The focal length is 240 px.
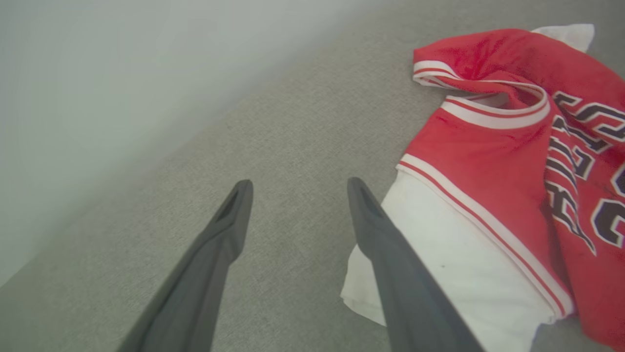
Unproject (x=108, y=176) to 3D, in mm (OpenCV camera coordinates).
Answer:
(-388, 15, 446)

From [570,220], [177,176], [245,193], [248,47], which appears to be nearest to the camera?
[245,193]

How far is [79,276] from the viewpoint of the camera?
25.7 centimetres

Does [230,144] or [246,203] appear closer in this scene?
[246,203]

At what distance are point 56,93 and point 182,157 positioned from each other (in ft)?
0.684

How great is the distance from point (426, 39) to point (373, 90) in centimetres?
11.1

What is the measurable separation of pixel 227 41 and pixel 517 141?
43.1 cm

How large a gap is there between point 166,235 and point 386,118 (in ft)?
0.887

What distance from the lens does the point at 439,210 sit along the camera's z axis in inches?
8.15

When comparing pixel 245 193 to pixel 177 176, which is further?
pixel 177 176

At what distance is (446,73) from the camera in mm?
240

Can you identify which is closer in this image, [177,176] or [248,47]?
[177,176]

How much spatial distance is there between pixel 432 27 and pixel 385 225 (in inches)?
13.85

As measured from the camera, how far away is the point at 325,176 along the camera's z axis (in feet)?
0.803

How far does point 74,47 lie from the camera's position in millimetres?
292

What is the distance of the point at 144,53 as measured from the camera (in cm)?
34.5

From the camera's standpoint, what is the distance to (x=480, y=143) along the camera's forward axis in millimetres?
217

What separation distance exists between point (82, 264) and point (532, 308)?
0.443 m

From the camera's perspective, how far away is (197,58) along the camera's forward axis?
39.7 centimetres

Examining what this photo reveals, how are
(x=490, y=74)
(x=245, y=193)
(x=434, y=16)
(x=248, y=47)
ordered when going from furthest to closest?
(x=248, y=47) → (x=434, y=16) → (x=490, y=74) → (x=245, y=193)

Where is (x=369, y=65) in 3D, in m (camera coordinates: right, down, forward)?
(0.076, -0.134, 0.308)

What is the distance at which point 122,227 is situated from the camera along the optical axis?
0.904 feet

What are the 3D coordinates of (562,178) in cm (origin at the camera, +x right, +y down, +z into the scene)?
(20.0, 0.8, 18.0)
